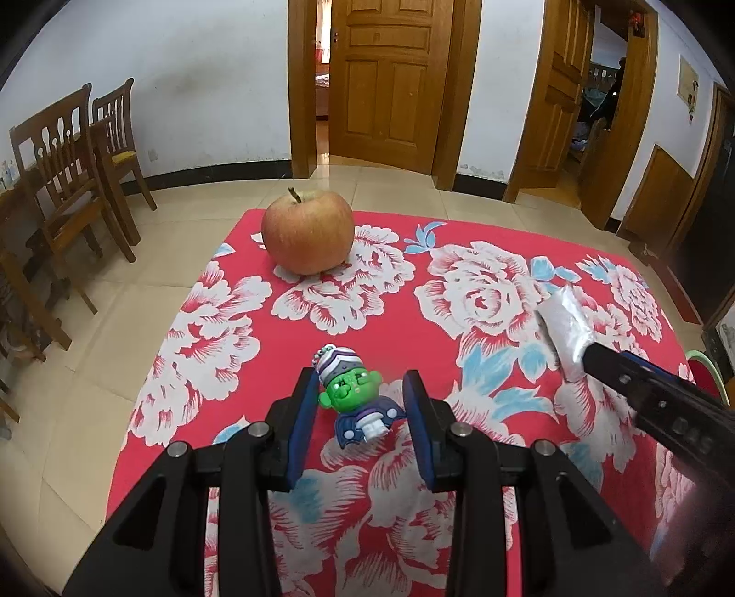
- I want to know how far the apple located at <307, 233> is from the surface at <155, 331>. Report lengths in cm.
- ~100.3 cm.
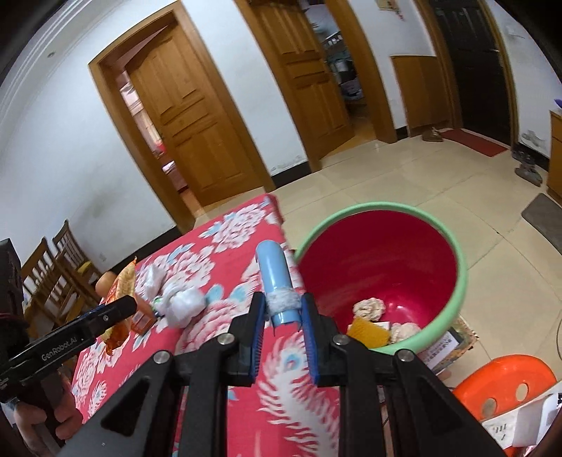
- I want to know how far the yellow scrap located at <367, 332> is from the light blue tube located at <276, 281>. Report lengths in cm.
- ~31.6 cm.
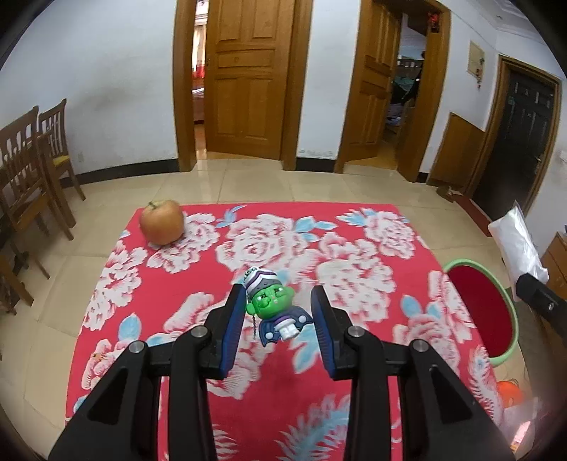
- I want to know how far the apple located at <162, 221> is from the surface at <303, 278>. Report lengths in cm.
- ~20.8 cm.
